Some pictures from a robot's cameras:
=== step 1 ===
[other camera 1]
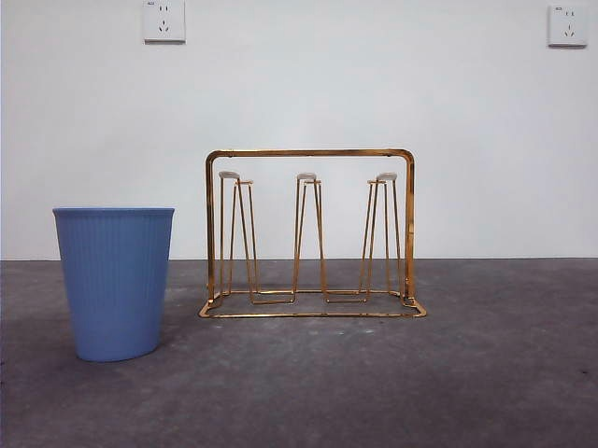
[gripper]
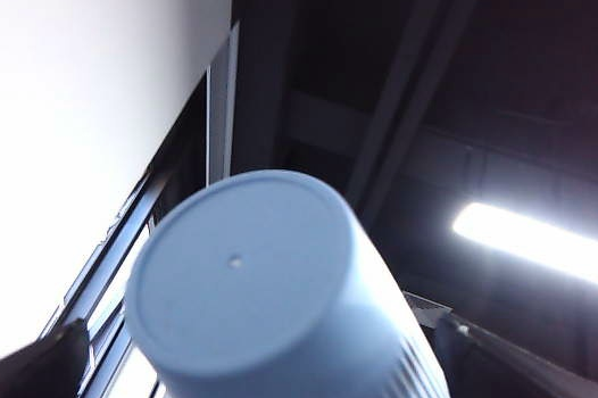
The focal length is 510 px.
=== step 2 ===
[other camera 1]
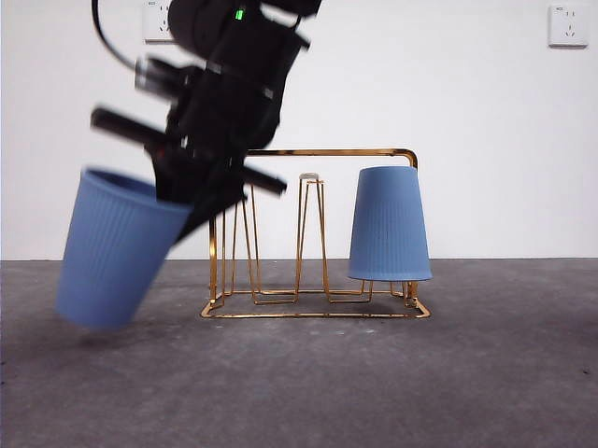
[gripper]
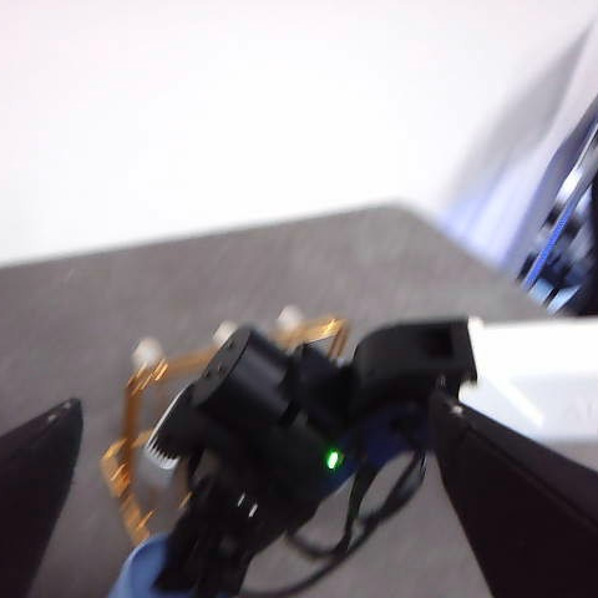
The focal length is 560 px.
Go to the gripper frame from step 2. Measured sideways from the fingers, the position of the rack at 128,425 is 11.7 cm to the left.
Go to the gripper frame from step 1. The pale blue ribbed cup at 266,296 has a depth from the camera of 10.2 cm.
